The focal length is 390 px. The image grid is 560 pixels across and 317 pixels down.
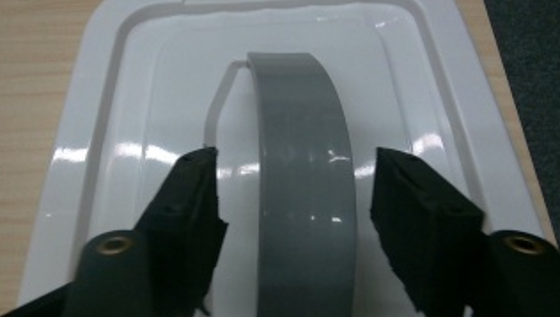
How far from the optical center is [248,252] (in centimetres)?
12.8

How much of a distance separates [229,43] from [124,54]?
0.154 feet

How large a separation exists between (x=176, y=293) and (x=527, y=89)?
3.423ft

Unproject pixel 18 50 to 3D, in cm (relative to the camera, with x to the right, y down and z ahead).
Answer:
(-12.8, -5.3, 18.1)

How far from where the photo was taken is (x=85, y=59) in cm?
16.3

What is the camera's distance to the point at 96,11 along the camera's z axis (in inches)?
6.85

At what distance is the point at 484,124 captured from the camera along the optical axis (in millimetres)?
145

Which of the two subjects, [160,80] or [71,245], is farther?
[160,80]

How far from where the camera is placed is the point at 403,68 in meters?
0.162

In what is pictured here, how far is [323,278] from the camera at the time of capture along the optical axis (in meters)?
0.094

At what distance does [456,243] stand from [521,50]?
3.546 ft

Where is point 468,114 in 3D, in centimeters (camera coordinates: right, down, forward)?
(7.1, -1.7, 14.8)

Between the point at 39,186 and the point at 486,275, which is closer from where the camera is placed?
the point at 486,275

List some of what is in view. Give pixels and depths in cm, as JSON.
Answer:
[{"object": "white lid", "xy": [155, 117], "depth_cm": 15.3}]

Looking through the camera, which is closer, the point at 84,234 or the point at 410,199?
the point at 410,199

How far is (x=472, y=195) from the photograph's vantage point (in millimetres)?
137

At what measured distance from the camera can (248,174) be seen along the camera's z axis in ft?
0.458

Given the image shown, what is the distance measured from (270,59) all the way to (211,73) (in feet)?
0.127
